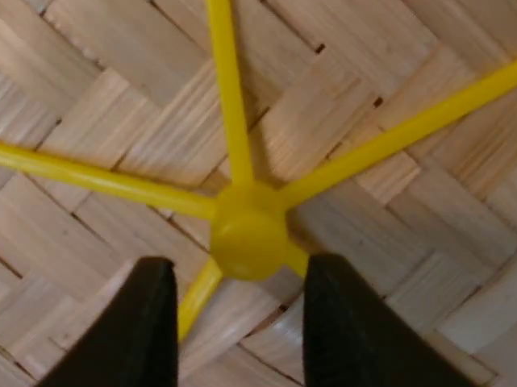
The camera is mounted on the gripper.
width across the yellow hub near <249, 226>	0.5 inches
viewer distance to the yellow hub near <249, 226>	4.9 inches
